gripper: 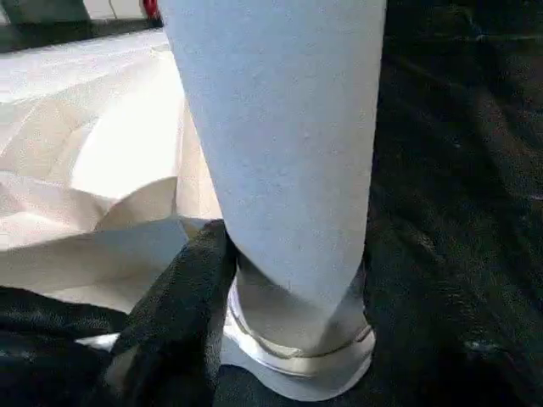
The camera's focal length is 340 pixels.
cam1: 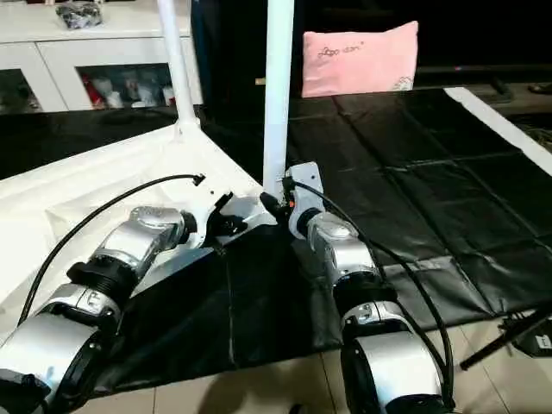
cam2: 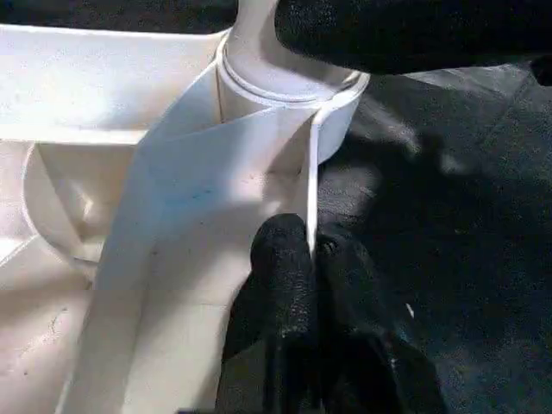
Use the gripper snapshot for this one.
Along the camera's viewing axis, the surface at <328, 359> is 10.6cm out.
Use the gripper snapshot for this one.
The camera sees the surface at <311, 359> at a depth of 10.6cm.
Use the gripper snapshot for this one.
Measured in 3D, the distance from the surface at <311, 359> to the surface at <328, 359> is 0.5cm.
